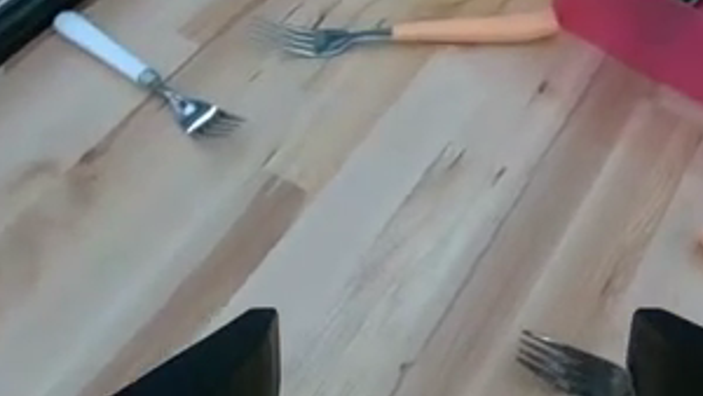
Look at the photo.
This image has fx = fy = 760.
Q1. What's the camera depth reading for the point at (385,17)?
A1. 0.522 m

Q2. what depth is the point at (455,237) at
A2. 0.424 m

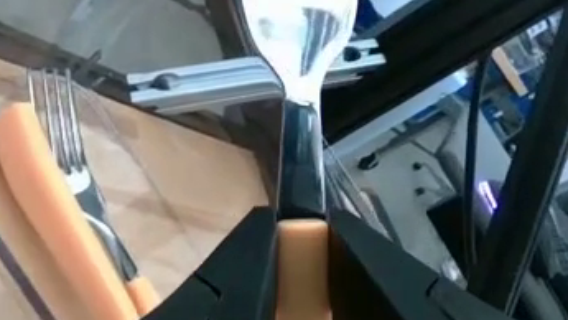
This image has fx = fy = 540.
Q3. What's the camera depth reading for the point at (234,126)?
A3. 0.351 m

Q4. what depth is the point at (219,164) at
A4. 0.337 m

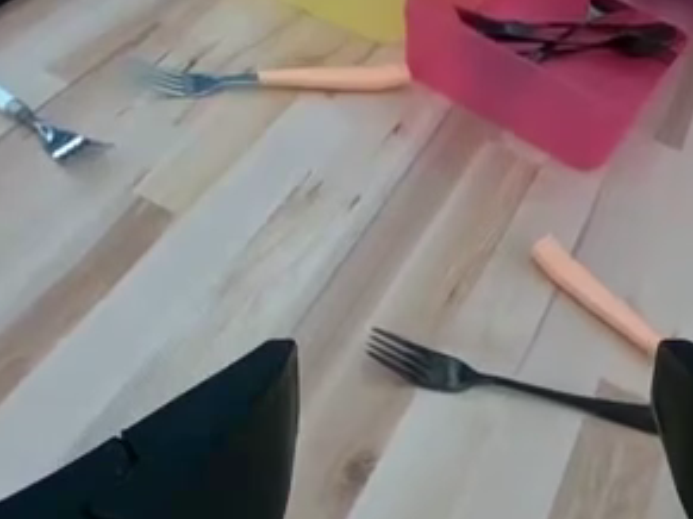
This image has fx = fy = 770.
Q5. What's the camera depth reading for the point at (270,39)?
A5. 0.590 m

Q6. what depth is the point at (670,215) at
A6. 0.524 m

